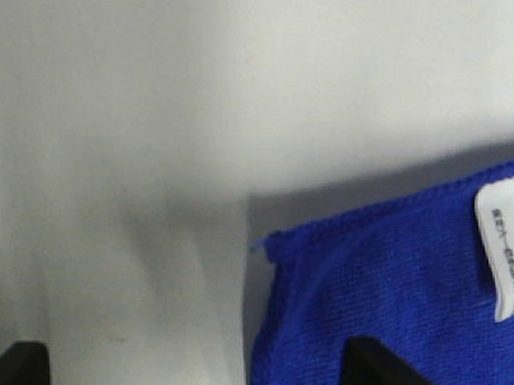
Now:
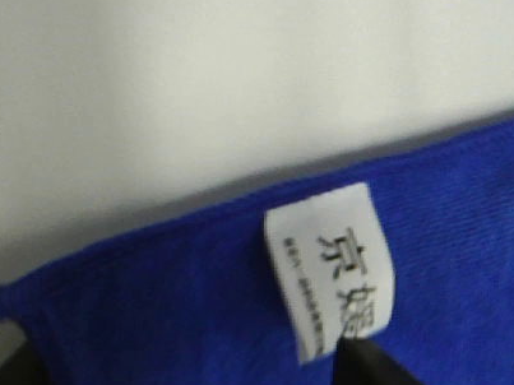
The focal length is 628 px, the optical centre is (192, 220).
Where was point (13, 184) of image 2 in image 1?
[257, 145]
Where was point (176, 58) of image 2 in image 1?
[404, 41]
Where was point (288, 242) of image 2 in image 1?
[496, 213]
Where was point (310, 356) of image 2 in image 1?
[506, 315]
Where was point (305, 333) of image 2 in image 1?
[506, 296]
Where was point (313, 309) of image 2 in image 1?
out of view
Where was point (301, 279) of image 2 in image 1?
[507, 249]
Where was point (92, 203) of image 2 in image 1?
[318, 166]
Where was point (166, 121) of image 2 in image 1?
[388, 98]
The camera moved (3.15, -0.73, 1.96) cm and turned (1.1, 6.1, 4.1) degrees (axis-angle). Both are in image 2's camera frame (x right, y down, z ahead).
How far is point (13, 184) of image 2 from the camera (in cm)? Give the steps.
Match in image 1: (257, 145)
Lens distortion: small
Corrected for the turn = (257, 145) rotated by (-1.1, -6.1, -4.1) degrees = (185, 156)
Parallax in x = 185 - 13 = 172 px
Pixels from centre = 185 - 192 = -7 px
Depth = (focal length * move right - pixels from centre * move ahead) / parallax = (628 * 3.15 - (-7) * 1.96) / 172 = (1978.2 - (-13.72)) / 172 = 1991.92 / 172 = 11.6 cm
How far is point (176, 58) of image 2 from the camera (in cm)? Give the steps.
Match in image 1: (404, 41)
Lens distortion: small
Corrected for the turn = (404, 41) rotated by (-1.1, -6.1, -4.1) degrees = (319, 47)
Parallax in x = 319 - 176 = 143 px
Pixels from centre = 319 - 192 = 127 px
Depth = (focal length * move right - pixels from centre * move ahead) / parallax = (628 * 3.15 - 127 * 1.96) / 143 = (1978.2 - 248.92) / 143 = 1729.28 / 143 = 12.1 cm
